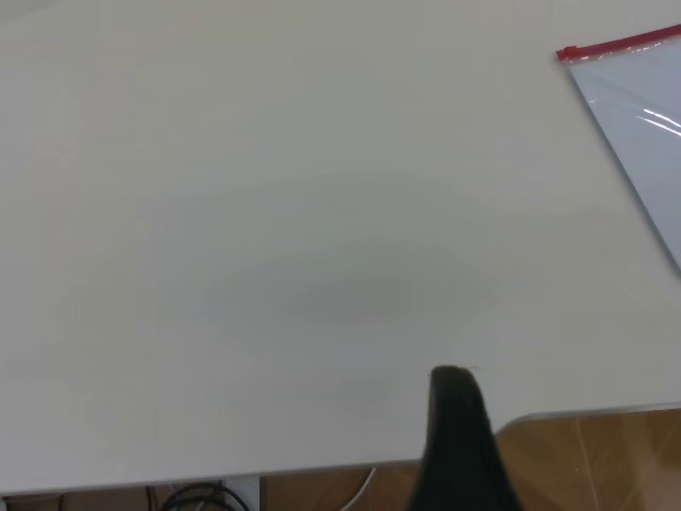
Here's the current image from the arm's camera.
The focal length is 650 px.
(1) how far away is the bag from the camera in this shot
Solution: ~56.6 centimeters
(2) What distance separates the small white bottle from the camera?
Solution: not in frame
